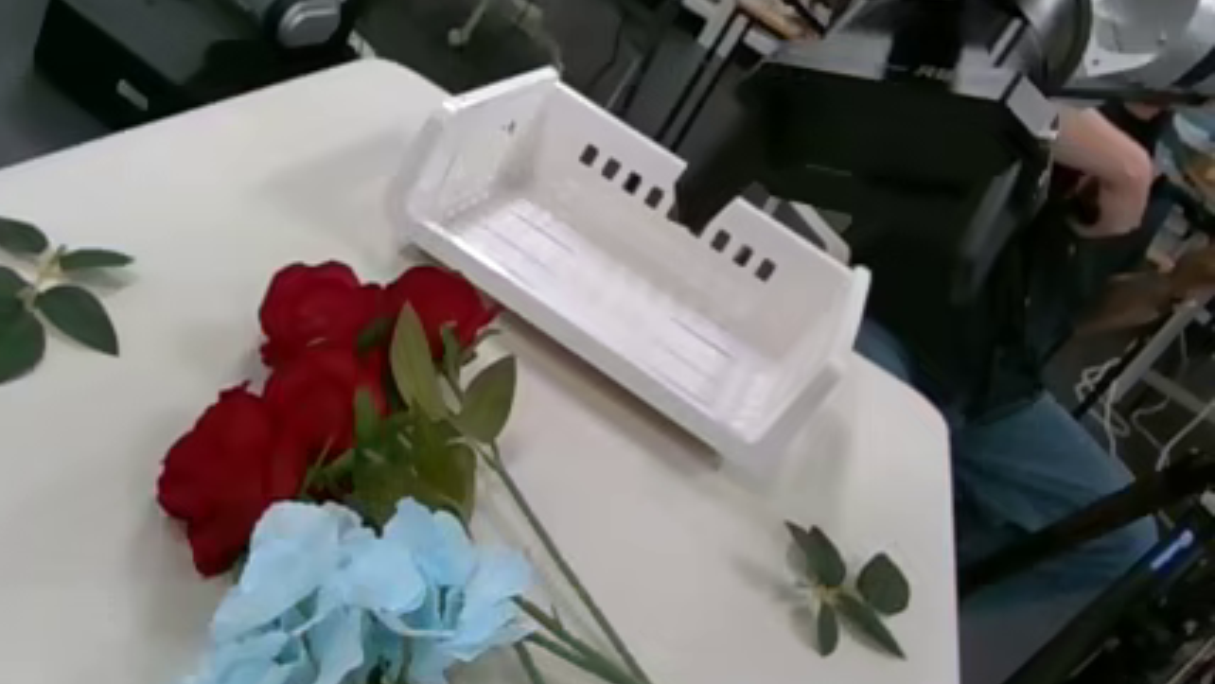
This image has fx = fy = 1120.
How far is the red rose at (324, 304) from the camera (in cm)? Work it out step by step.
Actual size ≈ 7.7 cm
Edge pixels: (261, 324), (378, 288)
Size in pixels = √((378 − 261)² + (324 − 288)²) = 122 px
Distance = focal length × actual size / size in pixels = 1120 × 7.7 / 122 = 70.7 cm
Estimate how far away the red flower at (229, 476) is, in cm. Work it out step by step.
Actual size ≈ 6.4 cm
Edge pixels: (186, 525), (277, 424)
Size in pixels = √((277 − 186)² + (525 − 424)²) = 136 px
Distance = focal length × actual size / size in pixels = 1120 × 6.4 / 136 = 52.7 cm
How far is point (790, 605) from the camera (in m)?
0.751
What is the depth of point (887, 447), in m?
1.030
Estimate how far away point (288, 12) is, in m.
2.425
